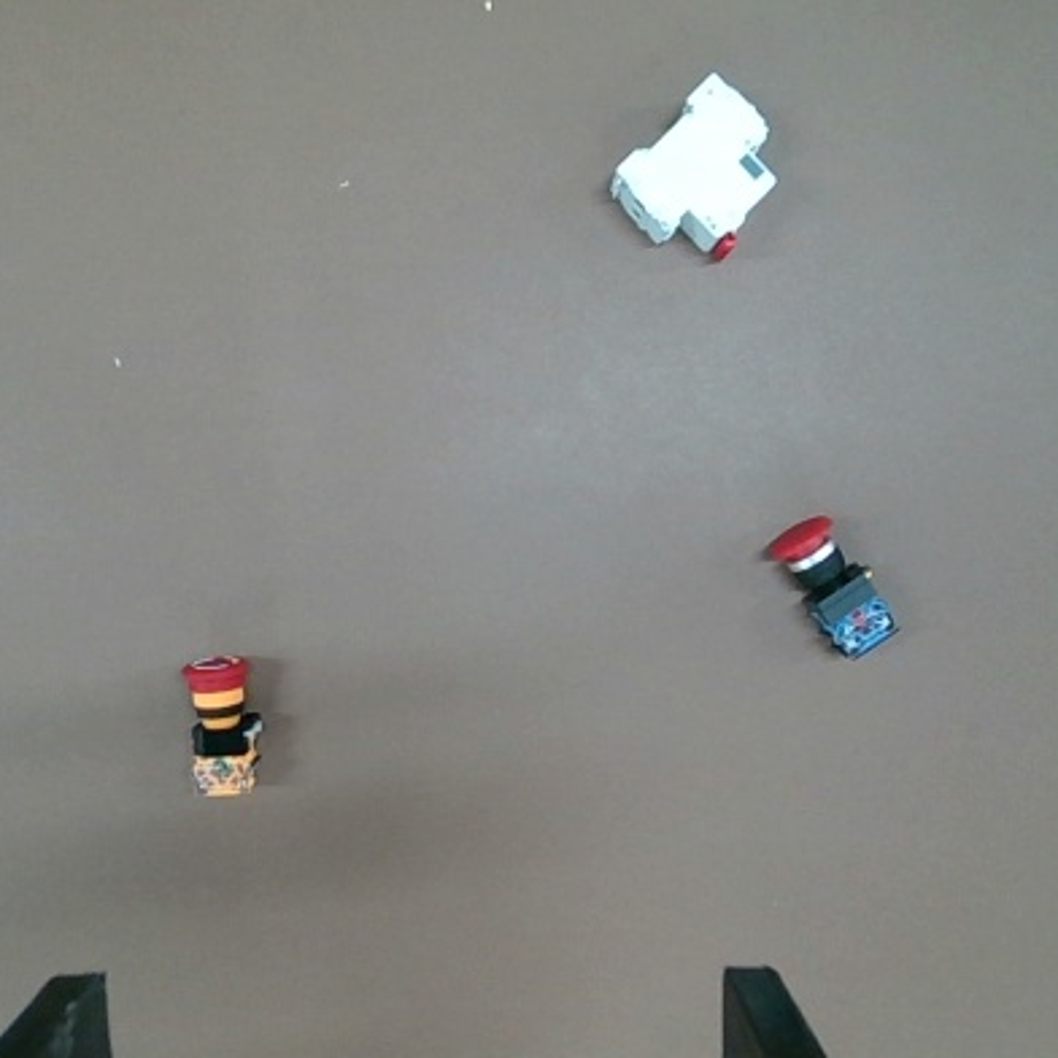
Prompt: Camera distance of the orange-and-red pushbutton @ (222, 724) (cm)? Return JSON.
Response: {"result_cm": 60.0}

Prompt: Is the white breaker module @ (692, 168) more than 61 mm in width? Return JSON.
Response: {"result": true}

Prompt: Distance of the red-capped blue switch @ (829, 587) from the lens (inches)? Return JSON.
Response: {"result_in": 23.4}

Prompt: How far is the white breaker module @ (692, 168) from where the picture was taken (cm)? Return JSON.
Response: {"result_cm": 55.9}

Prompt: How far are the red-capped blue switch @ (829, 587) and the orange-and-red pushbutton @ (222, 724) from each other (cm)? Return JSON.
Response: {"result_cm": 35.6}

